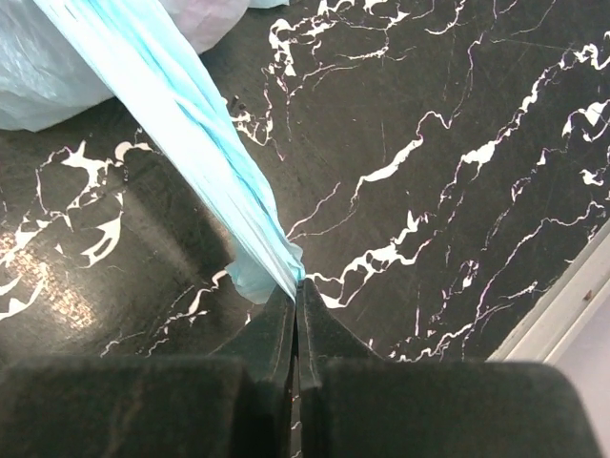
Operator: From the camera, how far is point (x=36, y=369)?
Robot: 33 mm
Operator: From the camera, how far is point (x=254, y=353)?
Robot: 81 mm
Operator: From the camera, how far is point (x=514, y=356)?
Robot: 290 mm
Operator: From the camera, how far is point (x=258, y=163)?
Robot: 226 mm
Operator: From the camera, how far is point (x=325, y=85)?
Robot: 238 mm
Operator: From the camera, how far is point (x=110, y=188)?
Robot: 202 mm
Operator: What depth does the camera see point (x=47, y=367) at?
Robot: 34 mm
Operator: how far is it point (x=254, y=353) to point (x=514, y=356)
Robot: 269 mm
